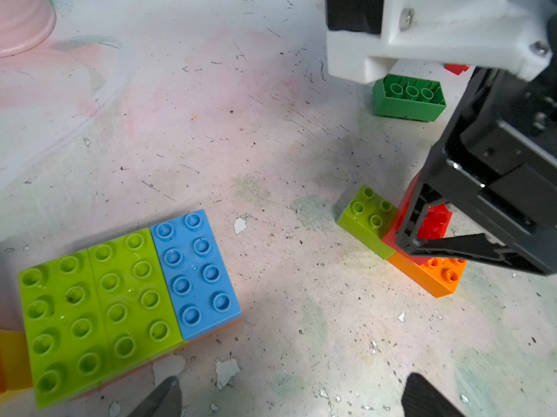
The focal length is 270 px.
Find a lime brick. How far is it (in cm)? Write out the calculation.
Pixel: (142, 330)
Edge pixels: (114, 239), (150, 360)
Size in the image = √((150 − 114)² + (360 − 239)²) = 126 px
Actual size ≈ 6.4 cm
Depth = focal length × actual size ÷ size in the image = 270 × 6.4 ÷ 126 = 13.7 cm
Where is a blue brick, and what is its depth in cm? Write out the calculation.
Pixel: (203, 295)
Edge pixels: (176, 217), (214, 330)
Size in the image = √((214 − 176)² + (330 − 217)²) = 119 px
Actual size ≈ 6.4 cm
Depth = focal length × actual size ÷ size in the image = 270 × 6.4 ÷ 119 = 14.5 cm
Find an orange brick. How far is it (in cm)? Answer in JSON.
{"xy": [437, 276], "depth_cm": 18.9}
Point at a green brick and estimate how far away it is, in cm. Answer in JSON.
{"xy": [368, 215], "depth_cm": 19.6}
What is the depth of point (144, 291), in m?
0.140
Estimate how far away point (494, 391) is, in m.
0.186
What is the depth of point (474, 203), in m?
0.102
